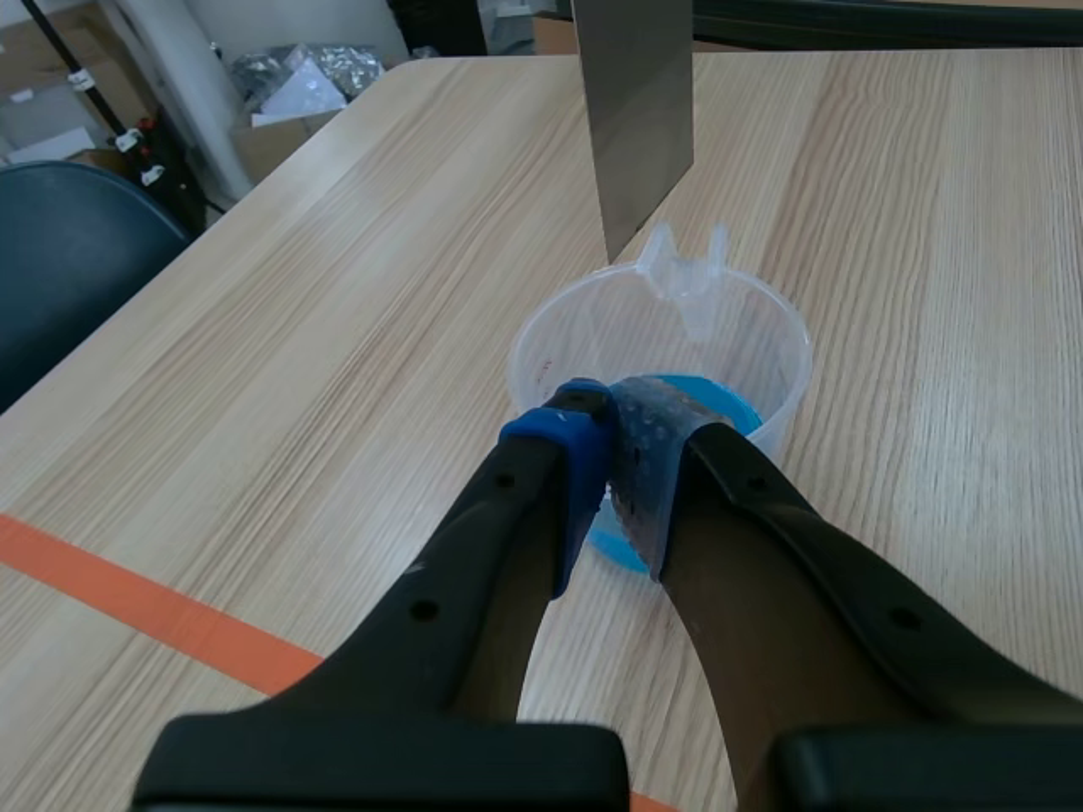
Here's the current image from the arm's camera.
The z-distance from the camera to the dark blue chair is 0.482 m.
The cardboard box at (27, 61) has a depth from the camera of 1.811 m.
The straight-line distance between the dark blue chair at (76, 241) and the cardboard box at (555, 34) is 0.618 m.
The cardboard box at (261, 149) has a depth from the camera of 2.017 m.
